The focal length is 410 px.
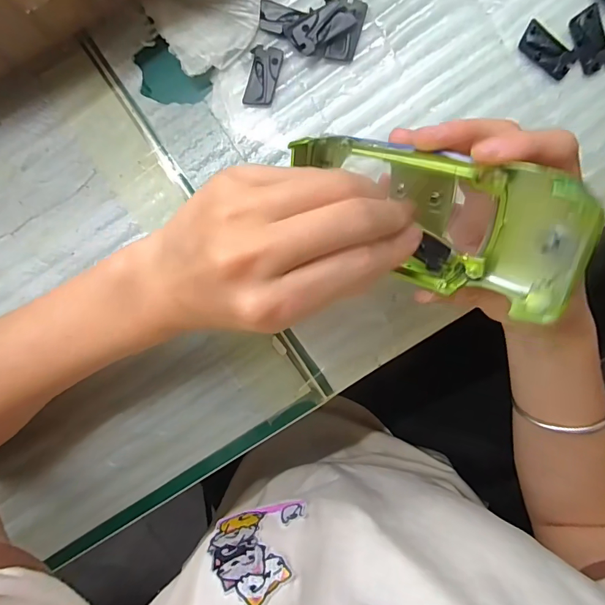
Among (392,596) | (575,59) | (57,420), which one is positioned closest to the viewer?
(392,596)

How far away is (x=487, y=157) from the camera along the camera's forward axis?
145mm

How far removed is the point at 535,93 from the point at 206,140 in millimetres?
196

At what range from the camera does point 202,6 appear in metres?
0.24

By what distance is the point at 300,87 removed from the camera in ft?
0.80

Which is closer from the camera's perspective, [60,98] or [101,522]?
[60,98]

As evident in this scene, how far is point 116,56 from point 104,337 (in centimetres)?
17.6

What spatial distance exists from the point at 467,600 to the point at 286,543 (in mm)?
92

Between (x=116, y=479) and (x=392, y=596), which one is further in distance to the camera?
(x=116, y=479)

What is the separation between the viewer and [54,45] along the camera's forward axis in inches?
9.41

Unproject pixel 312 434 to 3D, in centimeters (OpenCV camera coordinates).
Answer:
(1.0, 12.9, 39.6)

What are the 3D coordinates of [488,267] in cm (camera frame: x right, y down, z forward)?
(8.0, -1.5, 17.4)

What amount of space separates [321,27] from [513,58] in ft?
0.37

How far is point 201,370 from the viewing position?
263 mm

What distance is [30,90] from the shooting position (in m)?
0.25

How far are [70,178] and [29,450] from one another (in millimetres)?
182

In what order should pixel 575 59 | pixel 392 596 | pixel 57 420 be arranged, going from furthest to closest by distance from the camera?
1. pixel 57 420
2. pixel 575 59
3. pixel 392 596

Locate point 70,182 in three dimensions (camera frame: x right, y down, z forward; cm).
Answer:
(-14.5, -7.5, 25.4)

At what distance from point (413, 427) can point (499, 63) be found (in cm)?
30.9

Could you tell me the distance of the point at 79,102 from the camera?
0.25 meters

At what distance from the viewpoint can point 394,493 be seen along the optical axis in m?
0.28

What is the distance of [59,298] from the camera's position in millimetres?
195

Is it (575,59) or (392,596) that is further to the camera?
(575,59)
